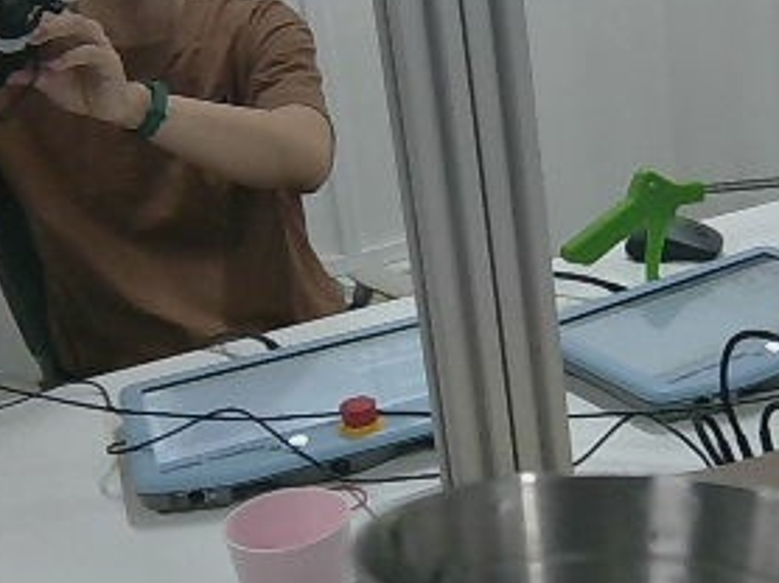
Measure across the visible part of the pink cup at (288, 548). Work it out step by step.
True span ≈ 6.6 cm
Edges: (237, 567), (348, 527)
Apparent span = sqrt((348 - 237)^2 + (567 - 527)^2) = 118 px
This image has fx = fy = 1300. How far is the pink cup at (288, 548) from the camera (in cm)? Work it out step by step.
Depth = focal length * true span / apparent span = 1300 * 6.6 / 118 = 72.7 cm
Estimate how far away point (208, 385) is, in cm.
112.3
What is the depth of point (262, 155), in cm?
146.6
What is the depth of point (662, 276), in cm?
132.4
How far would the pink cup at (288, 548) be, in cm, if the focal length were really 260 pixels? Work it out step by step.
Depth = focal length * true span / apparent span = 260 * 6.6 / 118 = 14.5 cm
